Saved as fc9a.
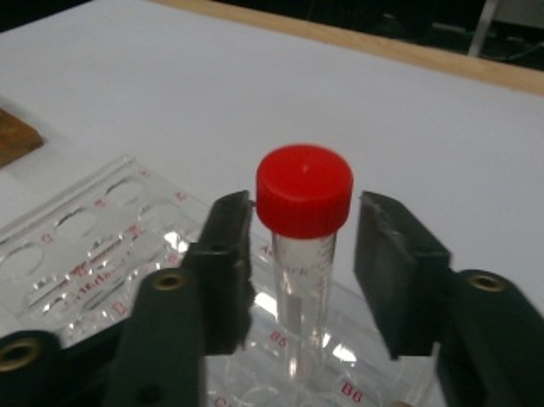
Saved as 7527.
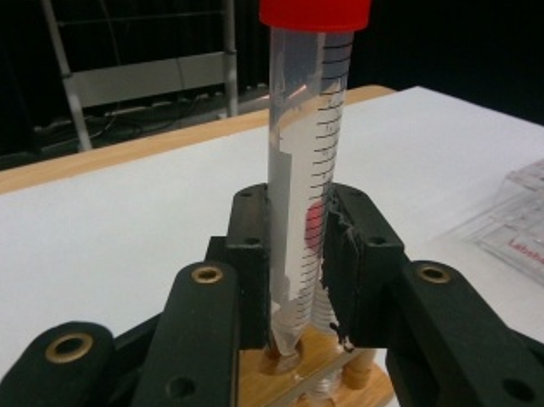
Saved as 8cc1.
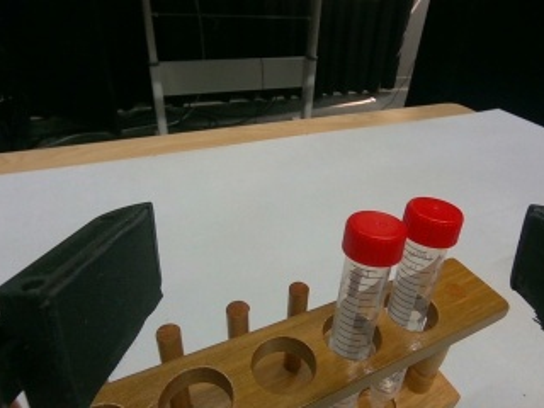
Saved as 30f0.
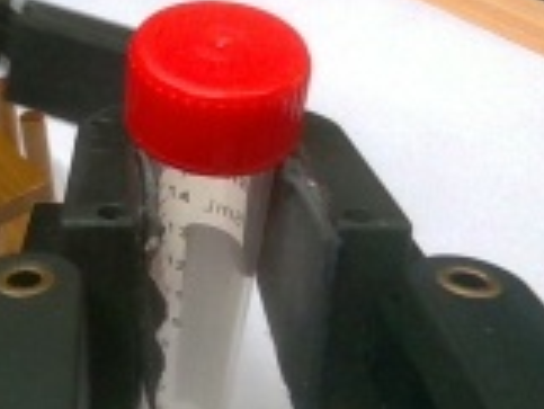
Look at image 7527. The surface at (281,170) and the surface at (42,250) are 12.0in apart.
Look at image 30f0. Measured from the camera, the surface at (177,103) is 2.6in away.
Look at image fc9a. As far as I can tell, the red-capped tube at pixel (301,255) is 2.7in from the camera.
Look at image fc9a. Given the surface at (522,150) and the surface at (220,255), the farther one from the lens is the surface at (522,150).
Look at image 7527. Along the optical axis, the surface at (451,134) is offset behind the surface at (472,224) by 6.5in.
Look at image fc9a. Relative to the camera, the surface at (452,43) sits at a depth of 71.6in.
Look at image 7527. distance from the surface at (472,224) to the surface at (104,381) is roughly 14.5in
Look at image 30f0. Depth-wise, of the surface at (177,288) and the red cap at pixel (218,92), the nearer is the red cap at pixel (218,92).
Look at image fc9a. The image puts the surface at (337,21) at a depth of 64.7in.
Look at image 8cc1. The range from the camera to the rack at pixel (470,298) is 6.2in.
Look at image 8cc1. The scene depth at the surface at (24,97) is 69.6in.
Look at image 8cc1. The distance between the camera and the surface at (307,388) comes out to 4.8in.
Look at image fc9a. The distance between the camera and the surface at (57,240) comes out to 5.7in.
